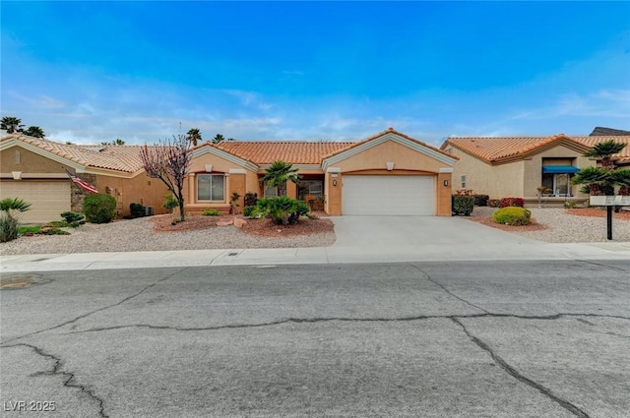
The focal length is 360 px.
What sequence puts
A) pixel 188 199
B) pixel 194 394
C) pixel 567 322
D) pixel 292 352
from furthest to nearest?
pixel 188 199 → pixel 567 322 → pixel 292 352 → pixel 194 394

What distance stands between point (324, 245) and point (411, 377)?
928 centimetres

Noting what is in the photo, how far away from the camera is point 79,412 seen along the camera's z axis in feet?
10.1

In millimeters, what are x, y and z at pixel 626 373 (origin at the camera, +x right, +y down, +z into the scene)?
(3151, 1662, 3619)

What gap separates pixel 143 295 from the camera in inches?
272

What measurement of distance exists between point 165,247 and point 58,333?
27.0ft

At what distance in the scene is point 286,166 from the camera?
1688 cm

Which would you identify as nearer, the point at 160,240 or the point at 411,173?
the point at 160,240

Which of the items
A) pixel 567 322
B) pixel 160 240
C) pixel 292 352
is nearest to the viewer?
pixel 292 352

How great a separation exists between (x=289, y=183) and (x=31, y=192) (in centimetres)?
1448

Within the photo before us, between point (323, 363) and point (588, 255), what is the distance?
1038cm

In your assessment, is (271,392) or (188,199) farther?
(188,199)

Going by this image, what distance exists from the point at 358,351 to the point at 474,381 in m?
1.26

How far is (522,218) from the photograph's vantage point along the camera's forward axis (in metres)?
15.7

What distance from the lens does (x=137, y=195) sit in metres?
23.9

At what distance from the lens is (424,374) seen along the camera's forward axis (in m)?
3.63

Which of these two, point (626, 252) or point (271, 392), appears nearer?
point (271, 392)

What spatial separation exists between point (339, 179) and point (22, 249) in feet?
46.9

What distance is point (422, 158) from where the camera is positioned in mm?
20156

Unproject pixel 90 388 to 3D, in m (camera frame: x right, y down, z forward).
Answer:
(-2.20, 1.75, 3.50)

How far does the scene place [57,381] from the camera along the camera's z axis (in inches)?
144

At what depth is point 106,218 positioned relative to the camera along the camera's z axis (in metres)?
18.4

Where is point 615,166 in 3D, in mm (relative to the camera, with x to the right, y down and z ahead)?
(18434, -2595, 21938)
